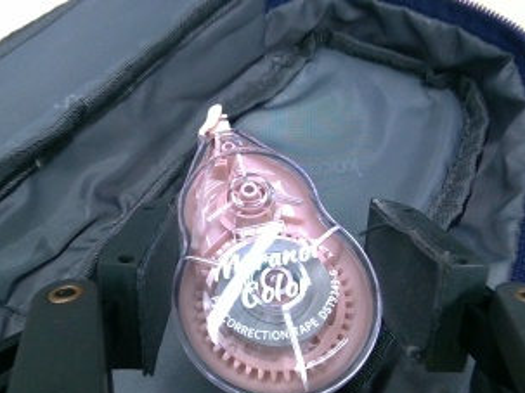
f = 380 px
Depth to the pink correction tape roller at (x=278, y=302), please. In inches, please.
I'd estimate 3.1 in.

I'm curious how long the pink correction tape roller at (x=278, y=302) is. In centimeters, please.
Around 6.1 cm, longest side.

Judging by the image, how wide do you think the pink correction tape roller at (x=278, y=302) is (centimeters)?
About 4.3 cm.

